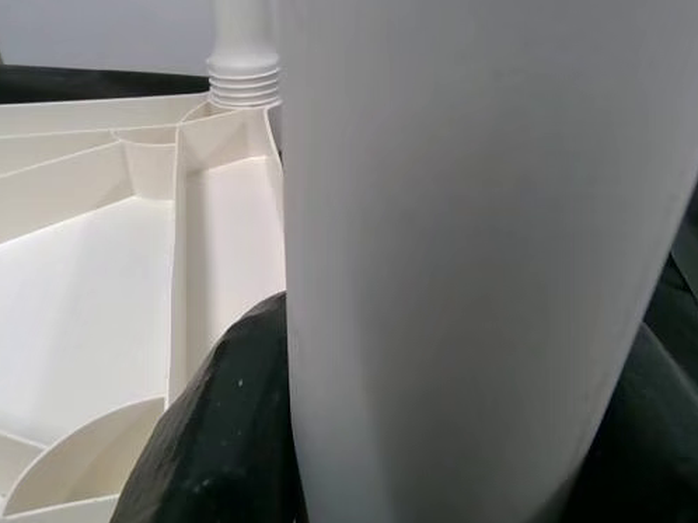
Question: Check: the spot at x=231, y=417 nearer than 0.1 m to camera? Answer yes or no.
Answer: Yes.

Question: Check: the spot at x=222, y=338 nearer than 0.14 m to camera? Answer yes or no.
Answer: Yes.

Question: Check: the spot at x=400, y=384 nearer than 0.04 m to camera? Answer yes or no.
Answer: No.

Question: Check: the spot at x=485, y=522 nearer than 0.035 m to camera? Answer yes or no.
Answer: No.

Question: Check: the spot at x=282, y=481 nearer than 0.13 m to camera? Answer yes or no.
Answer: Yes.

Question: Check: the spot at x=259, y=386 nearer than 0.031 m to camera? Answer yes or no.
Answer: No.

